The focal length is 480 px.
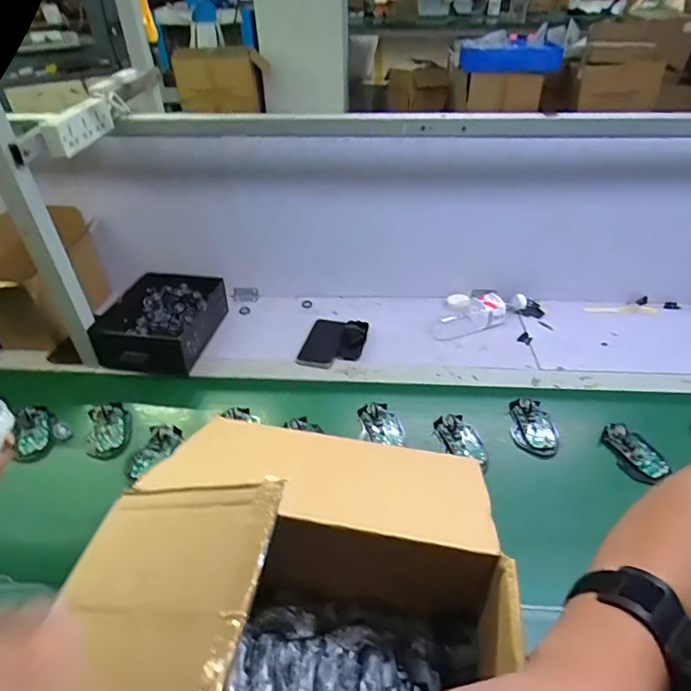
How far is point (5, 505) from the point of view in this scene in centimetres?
72.4

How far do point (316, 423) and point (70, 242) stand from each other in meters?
0.702

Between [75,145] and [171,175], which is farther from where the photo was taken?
[171,175]

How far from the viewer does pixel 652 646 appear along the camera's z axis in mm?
263

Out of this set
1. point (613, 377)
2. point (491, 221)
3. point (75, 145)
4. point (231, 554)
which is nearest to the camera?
point (231, 554)

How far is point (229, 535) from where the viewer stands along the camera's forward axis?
0.358 m

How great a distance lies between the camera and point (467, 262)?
45.10 inches

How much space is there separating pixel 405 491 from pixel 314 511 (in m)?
0.097

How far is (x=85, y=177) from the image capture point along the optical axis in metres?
0.985

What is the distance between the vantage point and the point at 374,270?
1280 millimetres

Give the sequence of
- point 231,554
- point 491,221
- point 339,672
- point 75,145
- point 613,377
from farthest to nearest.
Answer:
point 491,221 > point 613,377 > point 75,145 > point 339,672 > point 231,554

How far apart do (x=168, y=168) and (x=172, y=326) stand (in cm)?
34.3

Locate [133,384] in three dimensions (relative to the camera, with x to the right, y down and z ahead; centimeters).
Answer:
(-40.7, 7.6, 91.9)

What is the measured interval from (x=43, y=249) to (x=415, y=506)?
71.8 centimetres

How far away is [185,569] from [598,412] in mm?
735

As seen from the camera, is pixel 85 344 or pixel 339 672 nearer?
pixel 339 672

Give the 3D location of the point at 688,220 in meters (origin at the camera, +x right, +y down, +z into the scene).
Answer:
(0.645, -0.236, 0.900)

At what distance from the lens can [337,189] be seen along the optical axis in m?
1.113

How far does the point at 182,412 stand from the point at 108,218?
51.6cm

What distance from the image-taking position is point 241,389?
0.915m

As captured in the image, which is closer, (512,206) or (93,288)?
(512,206)

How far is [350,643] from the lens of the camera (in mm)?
480

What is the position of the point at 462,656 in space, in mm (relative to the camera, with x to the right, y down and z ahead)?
(111, 293, 451)
